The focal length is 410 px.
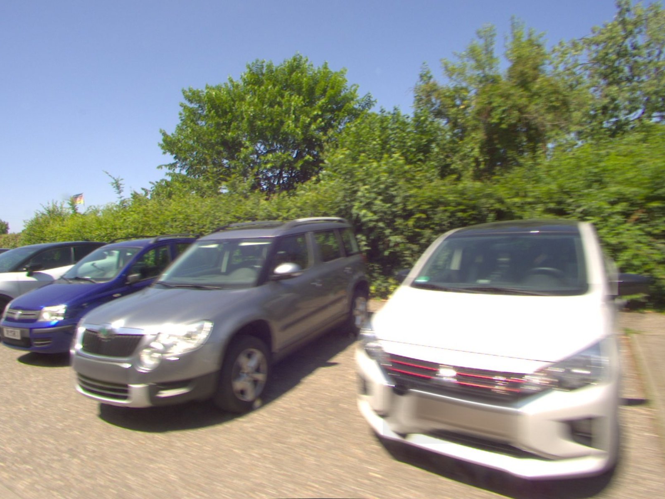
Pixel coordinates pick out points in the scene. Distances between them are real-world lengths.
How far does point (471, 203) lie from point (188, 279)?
16.9 ft

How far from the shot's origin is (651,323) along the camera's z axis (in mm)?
5535

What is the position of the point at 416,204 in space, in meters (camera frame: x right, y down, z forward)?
(1.61, -0.83, 7.96)

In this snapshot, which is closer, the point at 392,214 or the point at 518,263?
the point at 518,263

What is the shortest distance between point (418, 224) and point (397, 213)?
1.64ft

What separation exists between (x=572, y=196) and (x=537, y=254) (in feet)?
8.17

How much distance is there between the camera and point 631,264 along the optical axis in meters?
6.01

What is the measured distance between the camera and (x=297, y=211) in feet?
30.8

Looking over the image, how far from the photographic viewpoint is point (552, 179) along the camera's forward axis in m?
7.74

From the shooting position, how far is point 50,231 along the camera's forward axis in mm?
15672

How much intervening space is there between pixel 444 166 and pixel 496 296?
1076 centimetres

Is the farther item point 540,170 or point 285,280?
point 540,170

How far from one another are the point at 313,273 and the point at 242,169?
1328 cm

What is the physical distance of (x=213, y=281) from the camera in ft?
13.4

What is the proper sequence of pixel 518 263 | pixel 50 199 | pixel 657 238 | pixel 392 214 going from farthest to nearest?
pixel 50 199
pixel 392 214
pixel 657 238
pixel 518 263

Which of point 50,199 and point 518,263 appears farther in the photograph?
point 50,199

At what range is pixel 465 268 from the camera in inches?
175

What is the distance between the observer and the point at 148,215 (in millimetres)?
12817

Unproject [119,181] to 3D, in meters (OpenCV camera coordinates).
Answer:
(-7.72, -2.34, 14.52)

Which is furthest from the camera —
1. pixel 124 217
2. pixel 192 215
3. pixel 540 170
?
pixel 124 217

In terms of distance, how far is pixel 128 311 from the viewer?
134 inches

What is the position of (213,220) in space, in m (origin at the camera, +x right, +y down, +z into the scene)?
(-3.16, -0.74, 10.71)

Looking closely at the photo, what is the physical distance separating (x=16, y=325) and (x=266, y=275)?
359 centimetres
